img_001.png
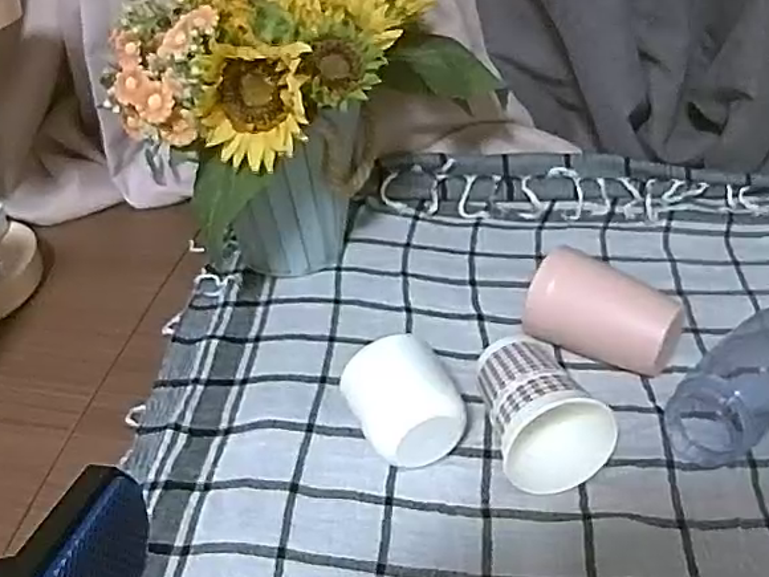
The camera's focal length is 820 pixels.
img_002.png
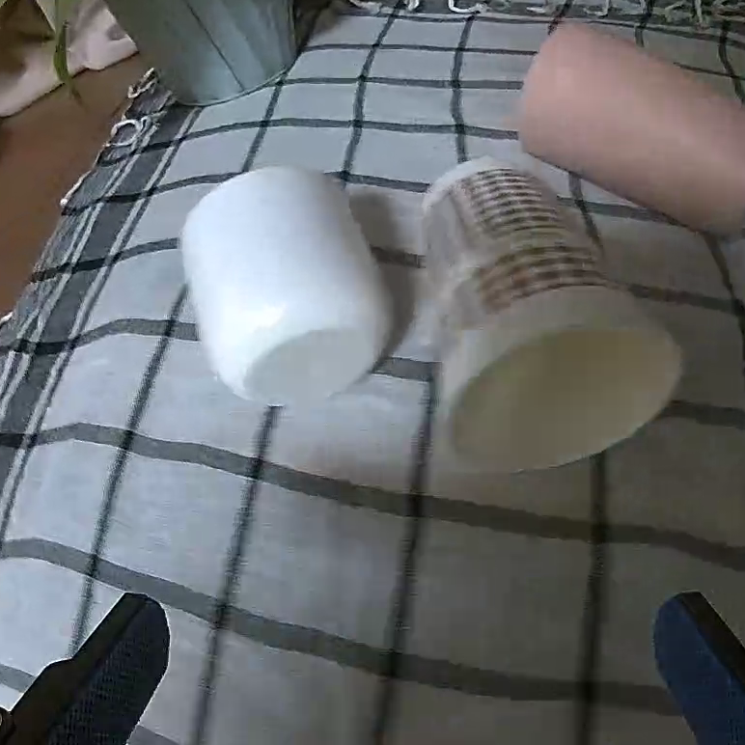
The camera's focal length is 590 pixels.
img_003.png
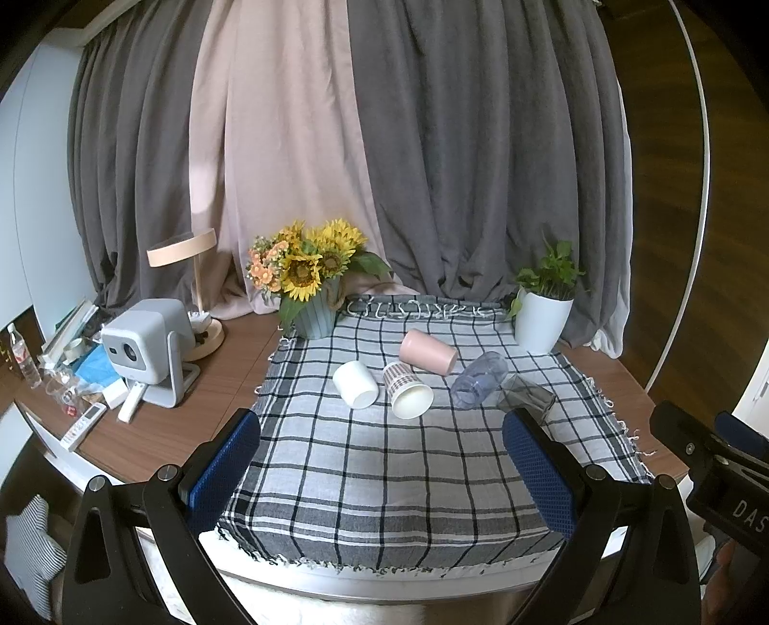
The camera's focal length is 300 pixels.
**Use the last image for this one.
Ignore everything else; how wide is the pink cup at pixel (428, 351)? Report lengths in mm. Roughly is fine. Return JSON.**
{"result_mm": 69}

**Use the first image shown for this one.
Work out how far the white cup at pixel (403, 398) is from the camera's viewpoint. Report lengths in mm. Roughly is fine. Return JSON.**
{"result_mm": 493}

